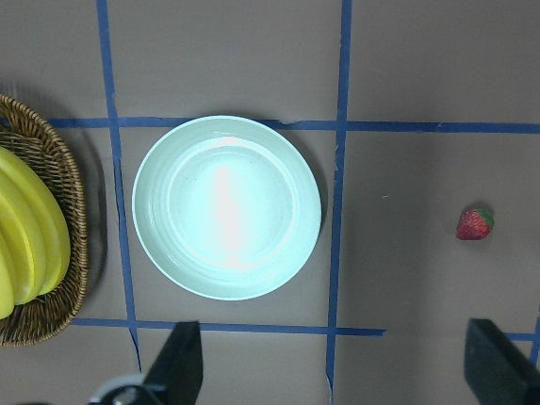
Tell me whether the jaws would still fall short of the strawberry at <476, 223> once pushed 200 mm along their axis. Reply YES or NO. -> YES
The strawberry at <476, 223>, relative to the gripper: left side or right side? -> right
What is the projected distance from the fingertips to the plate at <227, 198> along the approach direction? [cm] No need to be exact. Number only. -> 32
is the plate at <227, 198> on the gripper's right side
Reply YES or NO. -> NO
